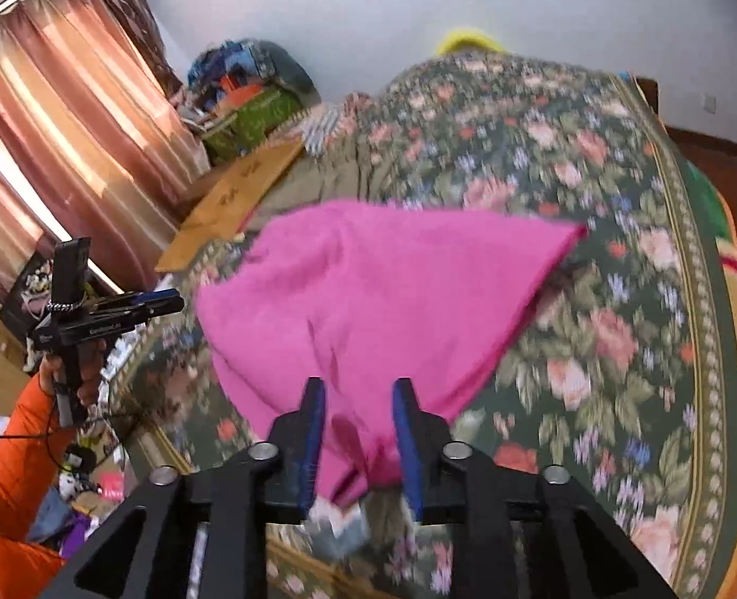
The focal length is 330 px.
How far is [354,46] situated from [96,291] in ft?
5.713

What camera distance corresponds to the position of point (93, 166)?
1.140 meters

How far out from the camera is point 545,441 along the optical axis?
0.505 ft

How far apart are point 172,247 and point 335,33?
1342 millimetres

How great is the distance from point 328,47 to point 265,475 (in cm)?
187.1

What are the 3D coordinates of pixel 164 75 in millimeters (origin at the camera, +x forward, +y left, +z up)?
(1448, 1293, 1469)

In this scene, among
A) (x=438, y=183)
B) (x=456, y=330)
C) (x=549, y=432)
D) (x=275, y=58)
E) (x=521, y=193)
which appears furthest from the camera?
(x=275, y=58)

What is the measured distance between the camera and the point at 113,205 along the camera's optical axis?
125.8cm

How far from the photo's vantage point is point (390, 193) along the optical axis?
1.418 feet

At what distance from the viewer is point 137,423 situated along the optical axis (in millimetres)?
326

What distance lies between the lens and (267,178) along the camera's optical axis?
2.716 ft

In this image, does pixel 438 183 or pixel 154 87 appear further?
pixel 154 87

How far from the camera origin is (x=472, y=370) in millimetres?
182

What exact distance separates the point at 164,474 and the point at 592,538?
101 millimetres

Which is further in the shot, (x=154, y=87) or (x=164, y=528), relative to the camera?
(x=154, y=87)

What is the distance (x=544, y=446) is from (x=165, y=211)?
1899 mm

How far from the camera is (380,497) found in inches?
5.70

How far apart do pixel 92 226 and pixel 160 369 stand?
4.725 ft

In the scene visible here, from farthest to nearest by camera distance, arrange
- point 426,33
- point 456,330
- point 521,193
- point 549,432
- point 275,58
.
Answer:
point 275,58 → point 426,33 → point 521,193 → point 456,330 → point 549,432

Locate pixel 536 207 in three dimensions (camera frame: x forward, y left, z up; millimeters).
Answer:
(317, -184, 101)

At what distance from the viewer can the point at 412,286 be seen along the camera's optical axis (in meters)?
0.219

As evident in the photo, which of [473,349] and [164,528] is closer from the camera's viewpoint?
[164,528]

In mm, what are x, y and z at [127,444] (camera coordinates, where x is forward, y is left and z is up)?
(302, 303, -181)
